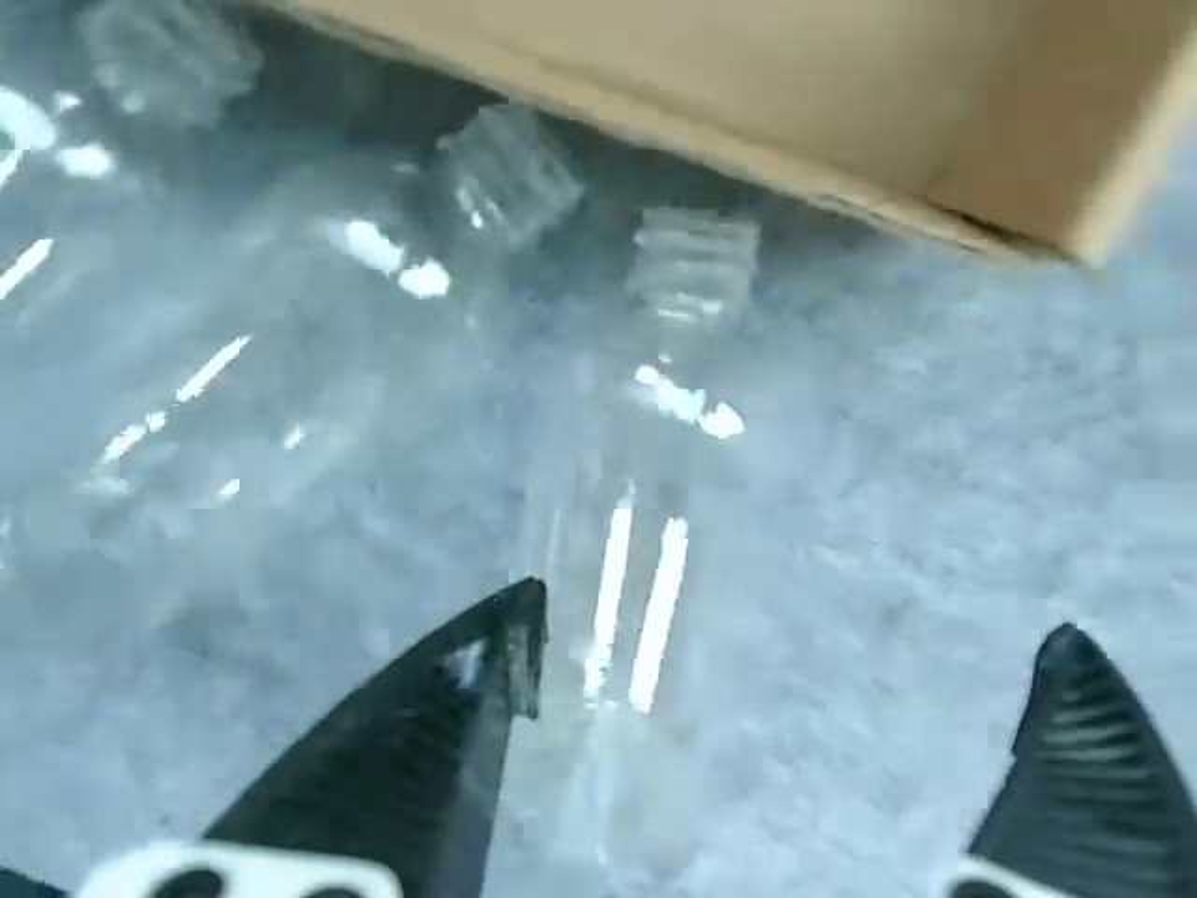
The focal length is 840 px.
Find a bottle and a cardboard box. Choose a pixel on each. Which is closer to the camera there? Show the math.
Bottle: pixel (605, 790), depth ≈ 19.2 cm
Cardboard box: pixel (992, 126), depth ≈ 12.6 cm
Comparison: 12.6 < 19.2
Answer: cardboard box
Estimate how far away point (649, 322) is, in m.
0.150
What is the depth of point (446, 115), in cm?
13.6
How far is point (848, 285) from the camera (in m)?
0.146
